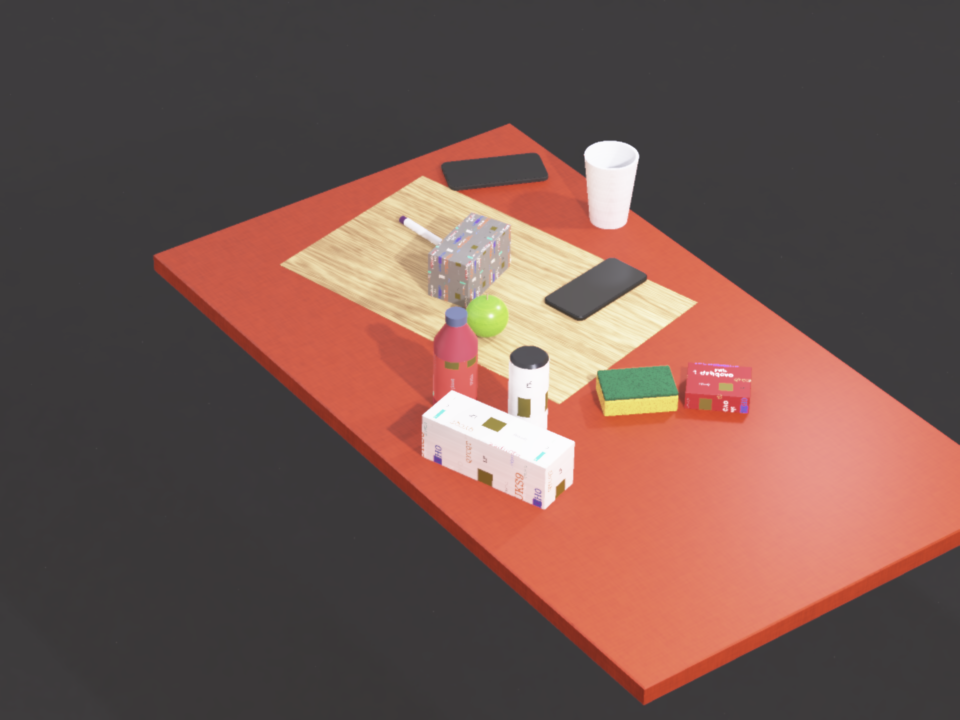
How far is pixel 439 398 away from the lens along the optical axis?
3942 mm

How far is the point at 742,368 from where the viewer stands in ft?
13.125

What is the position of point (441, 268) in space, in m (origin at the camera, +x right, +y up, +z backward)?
(-0.055, 0.131, -4.139)

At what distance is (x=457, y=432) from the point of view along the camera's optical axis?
149.92 inches

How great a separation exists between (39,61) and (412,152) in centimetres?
92.5

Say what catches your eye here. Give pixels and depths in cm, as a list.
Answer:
- phone (595,289): 418.5 cm
- bottle (455,357): 389.1 cm

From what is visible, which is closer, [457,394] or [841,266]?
[457,394]

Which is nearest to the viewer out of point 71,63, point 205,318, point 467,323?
point 467,323

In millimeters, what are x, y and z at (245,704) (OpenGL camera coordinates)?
(-391, -574, -4804)

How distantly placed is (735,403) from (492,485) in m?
0.376

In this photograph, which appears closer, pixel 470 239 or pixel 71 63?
pixel 470 239

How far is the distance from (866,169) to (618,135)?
0.543 metres

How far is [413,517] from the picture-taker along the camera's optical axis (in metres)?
5.211

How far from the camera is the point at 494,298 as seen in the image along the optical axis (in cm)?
408.0

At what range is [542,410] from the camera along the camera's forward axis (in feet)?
12.690

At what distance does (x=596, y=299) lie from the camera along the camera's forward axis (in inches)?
163.97

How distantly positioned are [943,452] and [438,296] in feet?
2.525

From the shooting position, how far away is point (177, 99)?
638.5 centimetres
